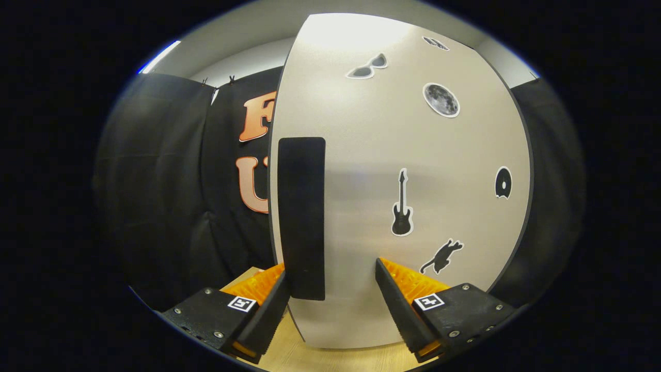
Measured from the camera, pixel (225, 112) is 60.9 centimetres away.
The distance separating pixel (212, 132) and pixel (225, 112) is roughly 12.5 centimetres.
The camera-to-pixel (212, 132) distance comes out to 60.8 centimetres.
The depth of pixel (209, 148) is 61.1 centimetres.
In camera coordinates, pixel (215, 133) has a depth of 61.0 centimetres.
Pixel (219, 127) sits 61.1 centimetres from the camera.
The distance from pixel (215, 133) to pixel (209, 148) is 9.0 centimetres.
